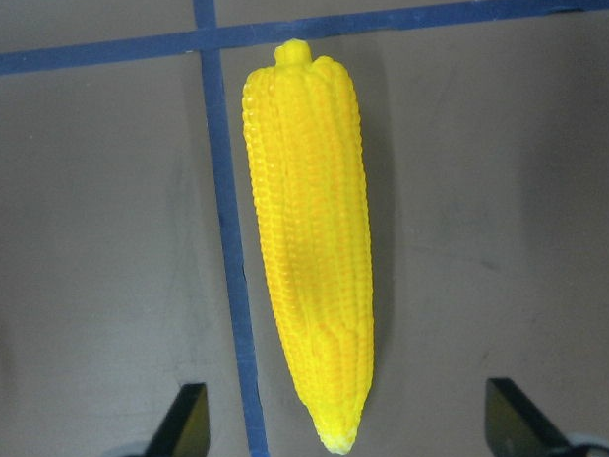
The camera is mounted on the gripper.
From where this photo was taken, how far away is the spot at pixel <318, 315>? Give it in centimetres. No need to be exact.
19cm or so.
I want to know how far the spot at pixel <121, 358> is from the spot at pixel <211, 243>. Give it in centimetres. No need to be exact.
approx 8cm
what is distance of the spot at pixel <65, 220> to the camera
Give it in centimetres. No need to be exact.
About 23cm.
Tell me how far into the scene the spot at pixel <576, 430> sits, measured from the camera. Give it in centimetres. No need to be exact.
That's 24cm.
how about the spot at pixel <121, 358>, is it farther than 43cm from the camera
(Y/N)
N
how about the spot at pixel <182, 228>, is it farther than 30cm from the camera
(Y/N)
N
